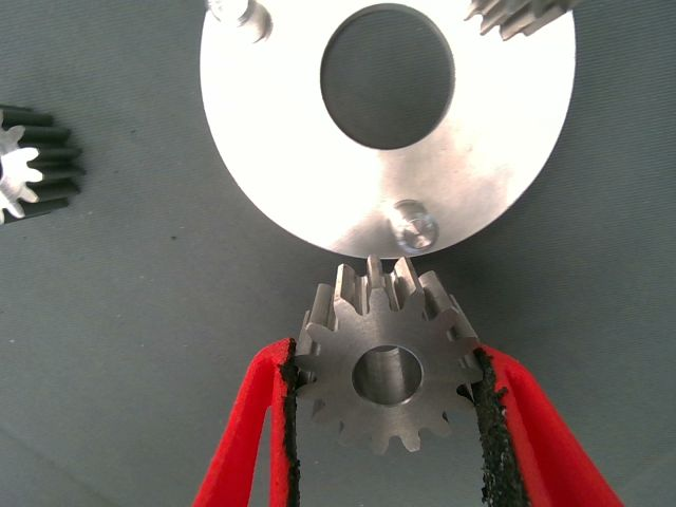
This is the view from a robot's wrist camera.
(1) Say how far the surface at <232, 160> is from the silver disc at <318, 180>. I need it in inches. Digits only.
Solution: 1.3
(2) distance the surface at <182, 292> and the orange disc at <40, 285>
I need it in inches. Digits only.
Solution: Not in frame.
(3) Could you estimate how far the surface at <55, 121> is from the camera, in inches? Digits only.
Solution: 6.3
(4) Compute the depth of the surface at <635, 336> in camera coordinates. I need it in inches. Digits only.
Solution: 7.2
